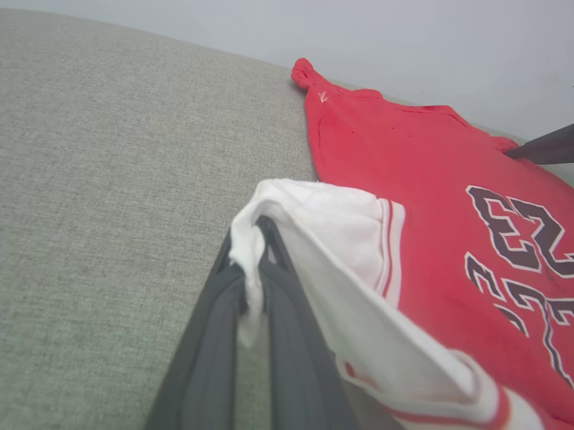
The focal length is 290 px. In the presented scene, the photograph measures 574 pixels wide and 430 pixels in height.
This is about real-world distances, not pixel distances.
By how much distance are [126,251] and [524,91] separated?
76.5 centimetres

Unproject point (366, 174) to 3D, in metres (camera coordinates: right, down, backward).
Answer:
(0.062, -0.033, -0.236)

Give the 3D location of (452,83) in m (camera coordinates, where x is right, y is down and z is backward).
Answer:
(0.321, -0.256, -0.576)

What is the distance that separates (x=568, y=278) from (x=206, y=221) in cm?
27.3

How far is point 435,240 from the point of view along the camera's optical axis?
211 mm

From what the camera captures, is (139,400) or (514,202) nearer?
(139,400)

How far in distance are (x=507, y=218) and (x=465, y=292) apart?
0.368ft

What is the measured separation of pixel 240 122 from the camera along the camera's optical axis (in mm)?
235

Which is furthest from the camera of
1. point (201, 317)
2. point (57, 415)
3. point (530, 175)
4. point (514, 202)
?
point (530, 175)

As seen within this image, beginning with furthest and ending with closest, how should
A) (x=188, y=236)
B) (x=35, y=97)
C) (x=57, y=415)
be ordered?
(x=35, y=97) > (x=188, y=236) > (x=57, y=415)

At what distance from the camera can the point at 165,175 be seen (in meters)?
0.174

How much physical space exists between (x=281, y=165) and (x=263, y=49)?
1.295 feet

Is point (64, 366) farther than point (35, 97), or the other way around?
point (35, 97)

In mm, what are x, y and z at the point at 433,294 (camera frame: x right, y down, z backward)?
(86, 47, -180)

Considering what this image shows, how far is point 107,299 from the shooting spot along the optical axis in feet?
0.402

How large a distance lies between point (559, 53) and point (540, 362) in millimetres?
645

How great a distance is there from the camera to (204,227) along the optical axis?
0.160 metres

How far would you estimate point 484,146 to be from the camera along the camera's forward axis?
355 millimetres

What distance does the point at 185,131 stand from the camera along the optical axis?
207 mm

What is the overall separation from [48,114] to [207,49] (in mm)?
220

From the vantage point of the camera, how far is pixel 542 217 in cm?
27.8

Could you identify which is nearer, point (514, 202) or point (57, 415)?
point (57, 415)

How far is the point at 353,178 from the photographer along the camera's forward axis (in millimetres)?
224
